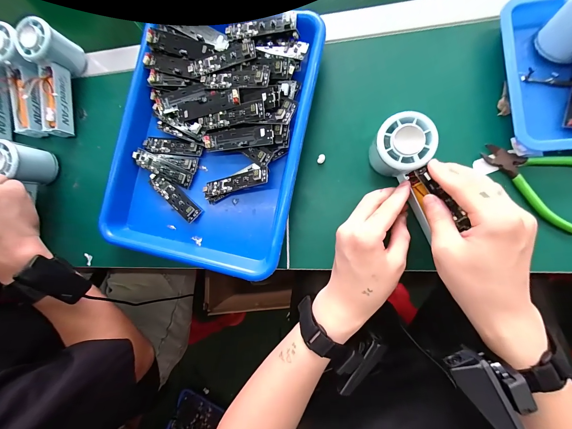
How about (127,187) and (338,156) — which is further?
(127,187)

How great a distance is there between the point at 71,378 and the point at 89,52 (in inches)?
18.96

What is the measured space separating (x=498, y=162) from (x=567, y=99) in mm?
96

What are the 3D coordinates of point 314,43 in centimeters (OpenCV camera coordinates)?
(3.4, -20.8, 31.1)

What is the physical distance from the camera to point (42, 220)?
365 millimetres

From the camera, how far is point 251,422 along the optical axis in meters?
0.281

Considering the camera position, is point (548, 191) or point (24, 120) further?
point (24, 120)

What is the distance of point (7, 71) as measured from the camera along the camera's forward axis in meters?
0.377

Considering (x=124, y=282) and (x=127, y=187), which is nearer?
(x=127, y=187)

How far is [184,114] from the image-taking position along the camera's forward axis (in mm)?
342

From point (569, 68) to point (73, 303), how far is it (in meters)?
0.647

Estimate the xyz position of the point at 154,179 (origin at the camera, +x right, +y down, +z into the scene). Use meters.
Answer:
(-0.184, -0.049, 0.354)

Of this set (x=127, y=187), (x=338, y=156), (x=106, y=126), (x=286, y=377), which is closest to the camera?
(x=286, y=377)

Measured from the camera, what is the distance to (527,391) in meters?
0.192

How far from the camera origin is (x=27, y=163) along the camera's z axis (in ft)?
1.218

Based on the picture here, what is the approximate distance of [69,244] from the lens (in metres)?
0.368

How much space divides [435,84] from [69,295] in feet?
1.775

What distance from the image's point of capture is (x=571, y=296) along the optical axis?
687mm

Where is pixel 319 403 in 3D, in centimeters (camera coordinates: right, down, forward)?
(4.1, 23.3, 30.7)

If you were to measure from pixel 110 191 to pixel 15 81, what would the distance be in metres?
0.253

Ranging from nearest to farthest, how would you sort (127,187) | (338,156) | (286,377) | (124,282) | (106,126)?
(286,377), (338,156), (127,187), (106,126), (124,282)

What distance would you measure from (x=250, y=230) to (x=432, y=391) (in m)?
0.289

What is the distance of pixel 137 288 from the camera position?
20.69 inches
